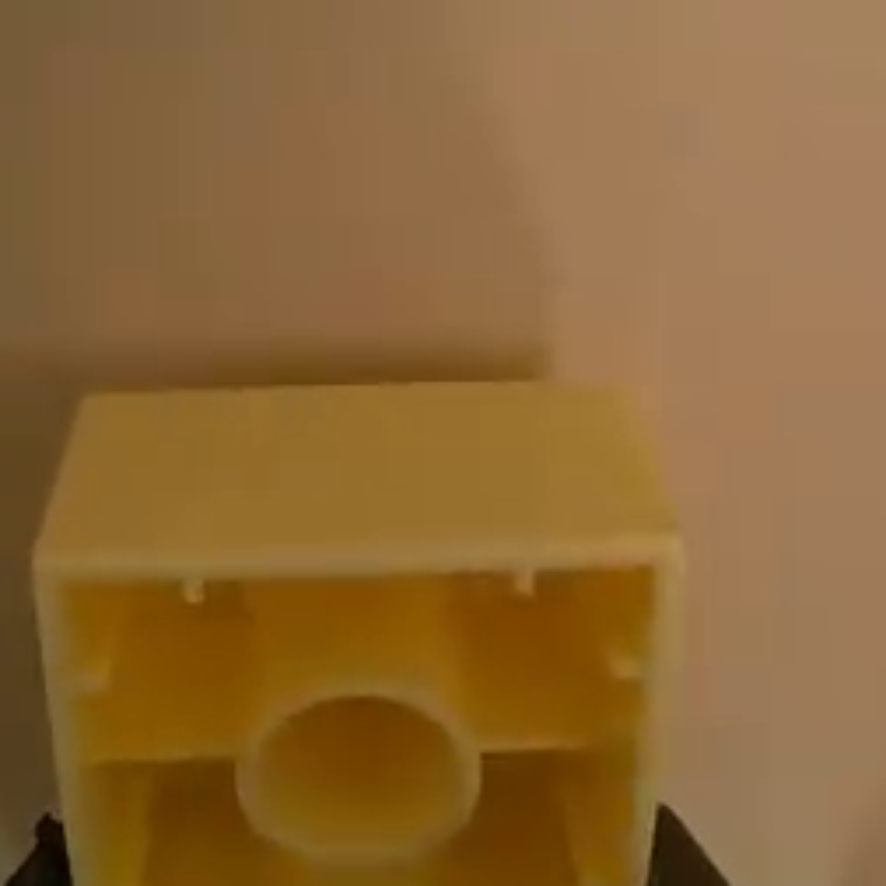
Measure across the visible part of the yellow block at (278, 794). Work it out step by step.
True size ≈ 3.3 cm
Opposite edges: (59, 796), (651, 791)
Size in pixels = √((651 - 59)² + (796 - 791)²) = 592 px
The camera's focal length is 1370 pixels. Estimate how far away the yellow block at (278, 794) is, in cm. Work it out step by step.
Distance from the camera = focal length × true size / size in pixels = 1370 × 3.3 / 592 = 7.6 cm
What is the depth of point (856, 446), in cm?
9.3
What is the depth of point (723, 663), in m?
0.101
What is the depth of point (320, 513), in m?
0.073
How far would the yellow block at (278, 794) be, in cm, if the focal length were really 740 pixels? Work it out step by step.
Distance from the camera = focal length × true size / size in pixels = 740 × 3.3 / 592 = 4.1 cm
